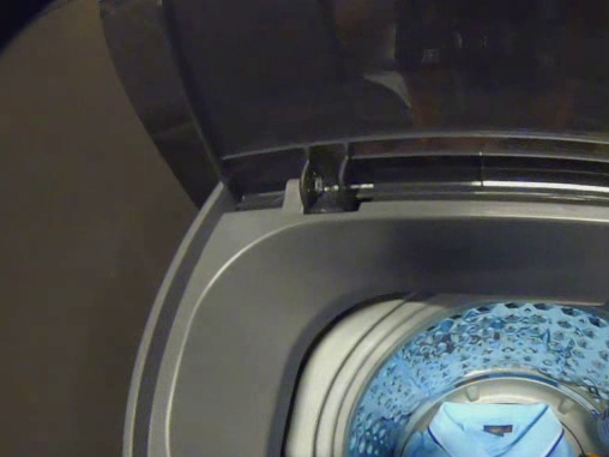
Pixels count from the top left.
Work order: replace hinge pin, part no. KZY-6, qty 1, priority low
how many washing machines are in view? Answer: one
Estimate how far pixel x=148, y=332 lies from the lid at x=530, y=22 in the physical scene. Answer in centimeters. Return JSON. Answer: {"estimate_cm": 20.8}
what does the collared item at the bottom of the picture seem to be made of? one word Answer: fabric
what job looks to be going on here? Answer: loading or unloading laundry
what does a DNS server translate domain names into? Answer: IP addresses
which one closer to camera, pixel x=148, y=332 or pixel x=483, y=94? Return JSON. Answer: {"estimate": "pixel x=483, y=94"}
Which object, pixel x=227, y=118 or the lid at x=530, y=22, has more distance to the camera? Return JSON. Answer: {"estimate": "pixel x=227, y=118"}
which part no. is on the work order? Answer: KZY-6
